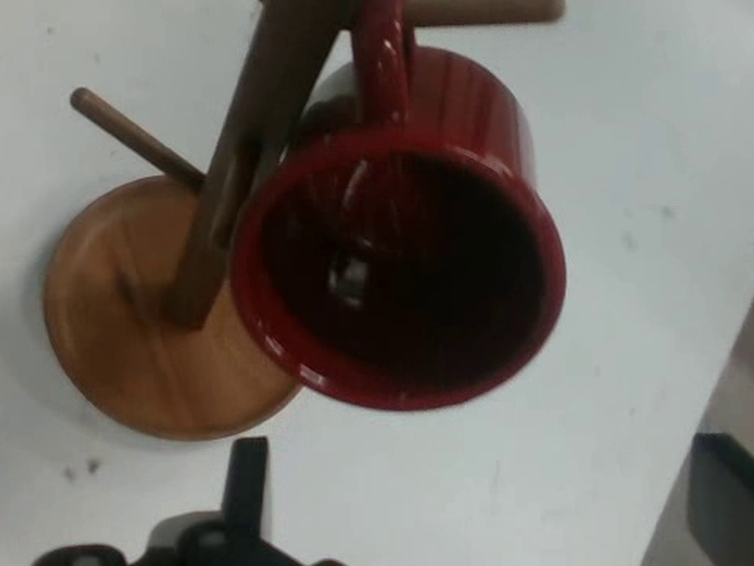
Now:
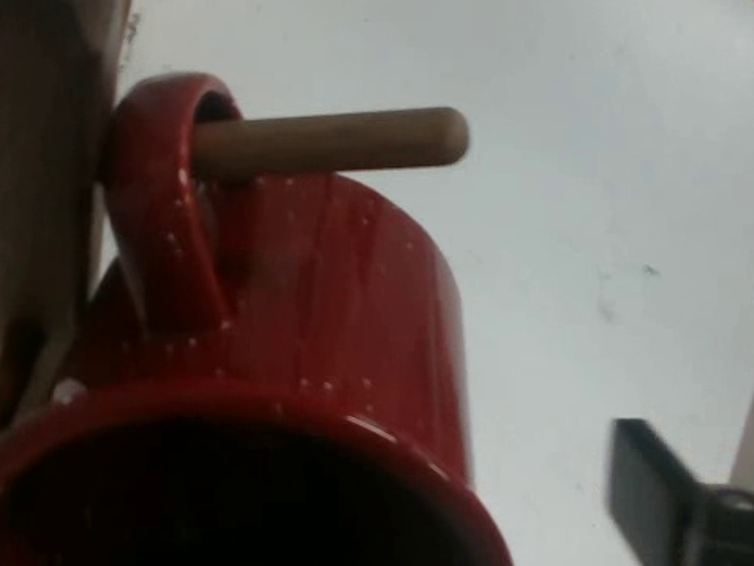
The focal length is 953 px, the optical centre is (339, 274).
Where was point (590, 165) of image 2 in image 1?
[625, 125]
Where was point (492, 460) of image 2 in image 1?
hidden
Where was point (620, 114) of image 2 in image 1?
[653, 86]
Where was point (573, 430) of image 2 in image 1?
[593, 331]
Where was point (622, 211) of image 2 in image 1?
[648, 164]
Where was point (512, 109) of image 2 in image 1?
[564, 74]
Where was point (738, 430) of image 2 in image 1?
[729, 346]
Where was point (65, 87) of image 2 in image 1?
out of view
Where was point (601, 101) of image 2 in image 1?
[638, 74]
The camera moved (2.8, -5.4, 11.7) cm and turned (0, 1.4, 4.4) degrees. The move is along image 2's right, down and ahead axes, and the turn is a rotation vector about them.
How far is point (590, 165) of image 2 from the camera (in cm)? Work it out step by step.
Match in image 1: (625, 125)
Lens distortion: small
Without the rotation = (625, 125) rotated by (0, -1.4, -4.4) degrees = (588, 106)
Disparity in y = 106 - 165 = -59 px
Pixels from centre = 106 - 274 = -168 px
Depth = (focal length * move down - pixels from centre * move ahead) / disparity = (953 * (-5.4) - (-168) * 11.7) / (-59) = (-5146.2 - (-1965.6)) / (-59) = -3180.6 / (-59) = 53.9 cm
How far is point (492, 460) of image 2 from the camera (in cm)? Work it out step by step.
Match in image 1: hidden, so can't triangulate
Estimated depth: about 45.6 cm
